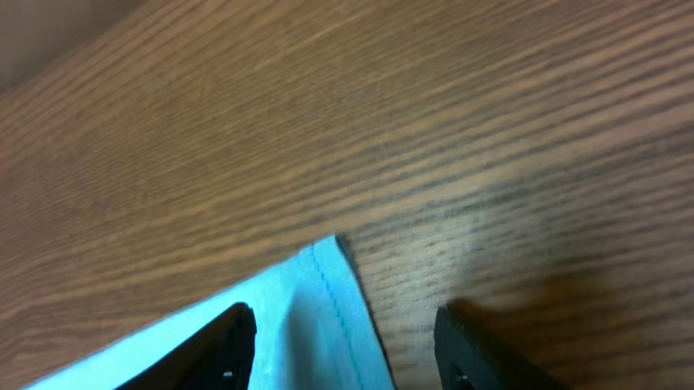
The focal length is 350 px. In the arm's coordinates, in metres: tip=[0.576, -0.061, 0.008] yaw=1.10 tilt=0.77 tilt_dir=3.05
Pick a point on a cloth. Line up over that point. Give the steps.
Cloth: pixel (319, 352)
Going straight down, the gripper lands at: (359, 319)
Gap right in the image ≈ -0.013 m
Gap up in the image ≈ -0.010 m
Image right, in the arm's axes = (cos(yaw), sin(yaw)) = (cos(1.10), sin(1.10)) = (0.454, 0.891)
Image up, in the arm's axes = (-sin(yaw), cos(yaw)) = (-0.891, 0.454)
Move = gap right × image right + gap up × image up = -0.013 × (0.454, 0.891) + (-0.010) × (-0.891, 0.454) = (0.003, -0.016) m
New position = tip + move = (0.576, -0.061) + (0.003, -0.016) = (0.579, -0.077) m
Distance to move = √(0.003² + (-0.016)²) = 0.016 m
Lined up before the move (within 0.02 m)? 0.016 < 0.02, so yes
